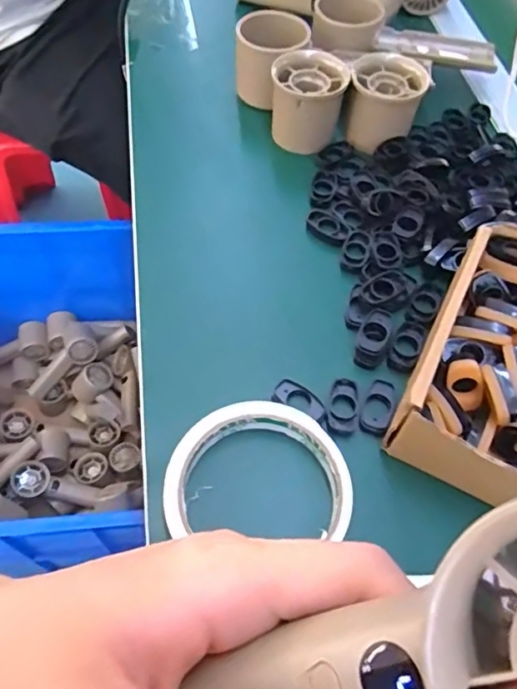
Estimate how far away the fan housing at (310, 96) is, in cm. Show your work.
Edge pixels: (310, 49), (310, 154)
True size ≈ 8.3 cm
Apparent size = 154 − 49 = 105 px
Focal length ≈ 550 px
Depth = focal length × true size ÷ apparent size = 550 × 8.3 ÷ 105 = 43.5 cm
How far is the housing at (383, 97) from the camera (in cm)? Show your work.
Edge pixels: (371, 52), (371, 153)
True size ≈ 7.9 cm
Apparent size = 153 − 52 = 101 px
Depth = focal length × true size ÷ apparent size = 550 × 7.9 ÷ 101 = 43.0 cm
